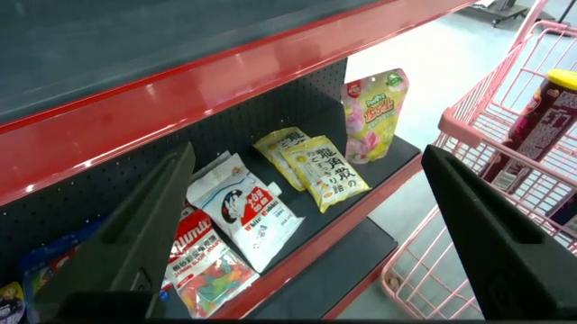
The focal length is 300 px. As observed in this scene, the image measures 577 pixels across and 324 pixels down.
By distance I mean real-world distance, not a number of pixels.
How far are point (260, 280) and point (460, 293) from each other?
75.1cm

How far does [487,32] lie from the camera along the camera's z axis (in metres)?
2.597

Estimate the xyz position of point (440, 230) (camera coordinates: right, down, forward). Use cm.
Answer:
(57.8, 22.8, 110.9)

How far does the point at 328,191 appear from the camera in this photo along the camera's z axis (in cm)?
62.0

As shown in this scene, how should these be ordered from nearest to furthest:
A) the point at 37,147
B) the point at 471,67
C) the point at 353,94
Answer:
1. the point at 37,147
2. the point at 353,94
3. the point at 471,67

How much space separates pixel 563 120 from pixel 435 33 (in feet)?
8.599

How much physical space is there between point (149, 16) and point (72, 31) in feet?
0.224

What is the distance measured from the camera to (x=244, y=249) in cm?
53.2

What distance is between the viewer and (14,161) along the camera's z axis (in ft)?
0.571

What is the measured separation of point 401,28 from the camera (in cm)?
33.1

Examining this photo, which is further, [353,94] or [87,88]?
[353,94]

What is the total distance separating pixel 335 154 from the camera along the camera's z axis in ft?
2.281

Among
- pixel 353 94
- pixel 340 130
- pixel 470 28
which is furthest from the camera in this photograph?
pixel 470 28

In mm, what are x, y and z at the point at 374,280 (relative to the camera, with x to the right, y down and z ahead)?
(272, 344, 921)

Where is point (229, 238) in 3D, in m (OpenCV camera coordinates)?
(-0.110, 0.128, 0.557)

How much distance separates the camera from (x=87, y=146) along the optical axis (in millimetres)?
192

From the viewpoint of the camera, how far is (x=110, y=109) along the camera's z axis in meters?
0.194

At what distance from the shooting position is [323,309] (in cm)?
84.1

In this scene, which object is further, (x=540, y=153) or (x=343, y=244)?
(x=343, y=244)

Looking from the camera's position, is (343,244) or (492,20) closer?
(343,244)

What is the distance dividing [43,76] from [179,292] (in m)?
0.387

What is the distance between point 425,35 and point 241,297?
9.254ft

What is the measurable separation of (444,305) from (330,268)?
0.367m
